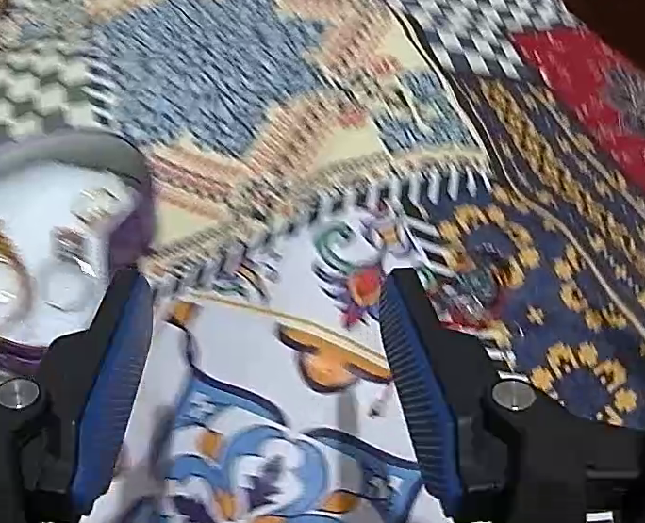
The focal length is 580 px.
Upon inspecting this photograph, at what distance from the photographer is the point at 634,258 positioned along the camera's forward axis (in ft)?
0.796

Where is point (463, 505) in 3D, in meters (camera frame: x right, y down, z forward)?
(0.020, 0.035, 0.075)

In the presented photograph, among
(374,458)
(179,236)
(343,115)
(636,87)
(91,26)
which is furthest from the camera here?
(636,87)

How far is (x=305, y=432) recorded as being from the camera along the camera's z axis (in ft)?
0.576

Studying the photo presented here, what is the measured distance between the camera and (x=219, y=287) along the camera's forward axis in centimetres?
21.9

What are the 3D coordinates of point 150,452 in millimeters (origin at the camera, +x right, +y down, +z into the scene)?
(-56, 67, 183)

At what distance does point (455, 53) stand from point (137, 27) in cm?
18.1

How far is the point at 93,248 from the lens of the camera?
20.2cm

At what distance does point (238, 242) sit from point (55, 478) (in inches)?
6.62

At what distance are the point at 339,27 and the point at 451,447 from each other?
27.0 centimetres

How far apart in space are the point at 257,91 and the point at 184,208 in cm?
7.6

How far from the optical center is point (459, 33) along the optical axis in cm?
32.0

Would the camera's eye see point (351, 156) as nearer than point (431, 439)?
No

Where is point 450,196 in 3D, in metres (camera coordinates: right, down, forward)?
(0.055, -0.027, 0.243)

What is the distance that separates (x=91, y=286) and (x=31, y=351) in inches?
1.32

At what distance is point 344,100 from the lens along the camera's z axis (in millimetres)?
270

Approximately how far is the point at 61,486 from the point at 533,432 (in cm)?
6.4

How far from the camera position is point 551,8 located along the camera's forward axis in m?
0.400

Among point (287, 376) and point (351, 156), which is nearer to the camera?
point (287, 376)

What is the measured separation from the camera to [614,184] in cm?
28.8

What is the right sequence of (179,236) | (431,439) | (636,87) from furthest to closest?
(636,87) > (179,236) > (431,439)

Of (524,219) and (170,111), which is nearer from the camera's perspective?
(524,219)

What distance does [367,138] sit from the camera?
9.81 inches
